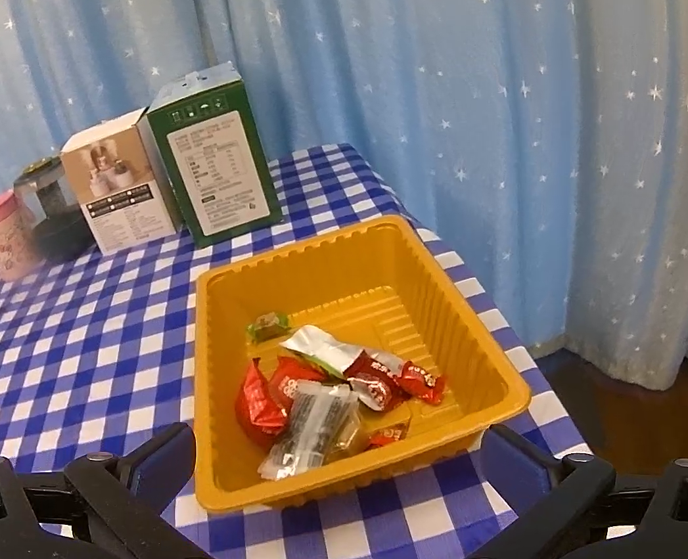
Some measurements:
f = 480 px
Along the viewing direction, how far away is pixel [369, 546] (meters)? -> 0.289
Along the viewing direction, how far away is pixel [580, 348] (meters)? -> 1.261
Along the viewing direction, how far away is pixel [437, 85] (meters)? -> 0.863
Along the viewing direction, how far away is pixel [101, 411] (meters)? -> 0.440
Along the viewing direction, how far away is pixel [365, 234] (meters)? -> 0.491
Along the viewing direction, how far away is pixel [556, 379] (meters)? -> 1.265
